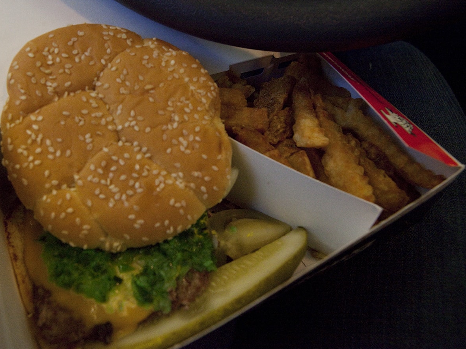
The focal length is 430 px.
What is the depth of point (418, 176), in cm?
21.1
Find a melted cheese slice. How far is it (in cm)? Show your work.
Pixel: (78, 302)
Edges: (24, 252), (136, 327)
Size in the image = √((136 − 24)² + (327 − 252)²) = 135 px
True size ≈ 6.1 cm
Distance from the camera = focal length × true size / size in the image = 430 × 6.1 / 135 = 19.4 cm
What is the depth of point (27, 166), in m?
0.192
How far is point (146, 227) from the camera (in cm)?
19.4
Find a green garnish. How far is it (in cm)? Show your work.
Pixel: (130, 265)
Edges: (49, 273), (213, 258)
Size in the image = √((213 − 49)² + (273 − 258)²) = 165 px
True size ≈ 7.7 cm
Distance from the camera = focal length × true size / size in the image = 430 × 7.7 / 165 = 20.1 cm
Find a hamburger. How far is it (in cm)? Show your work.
Pixel: (108, 181)
Edges: (103, 341), (116, 26)
Size in the image = √((116 − 103)² + (341 − 26)²) = 315 px
True size ≈ 14.6 cm
Distance from the camera = focal length × true size / size in the image = 430 × 14.6 / 315 = 19.9 cm
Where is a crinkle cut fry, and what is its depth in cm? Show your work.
Pixel: (381, 142)
Edges: (328, 97), (434, 185)
Size in the image = √((434 − 328)² + (185 − 97)²) = 138 px
True size ≈ 7.2 cm
Distance from the camera = focal length × true size / size in the image = 430 × 7.2 / 138 = 22.4 cm
